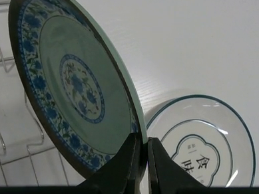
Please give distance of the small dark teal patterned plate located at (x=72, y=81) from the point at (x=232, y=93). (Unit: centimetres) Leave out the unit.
30.4
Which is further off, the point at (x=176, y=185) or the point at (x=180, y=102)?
point at (x=180, y=102)
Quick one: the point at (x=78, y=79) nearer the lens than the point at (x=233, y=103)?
yes
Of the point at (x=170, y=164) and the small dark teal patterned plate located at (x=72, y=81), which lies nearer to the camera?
point at (x=170, y=164)
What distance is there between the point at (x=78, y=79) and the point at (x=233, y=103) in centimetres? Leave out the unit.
30.7
